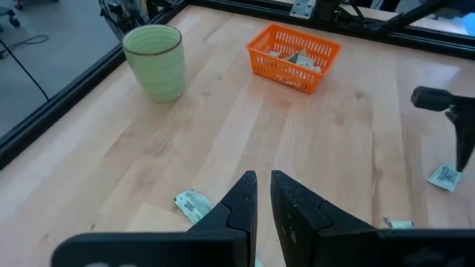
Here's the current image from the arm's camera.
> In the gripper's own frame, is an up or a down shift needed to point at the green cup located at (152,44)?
Shift up.
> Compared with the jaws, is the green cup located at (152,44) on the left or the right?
The answer is left.
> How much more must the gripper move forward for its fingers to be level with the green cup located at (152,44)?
12.3 inches.
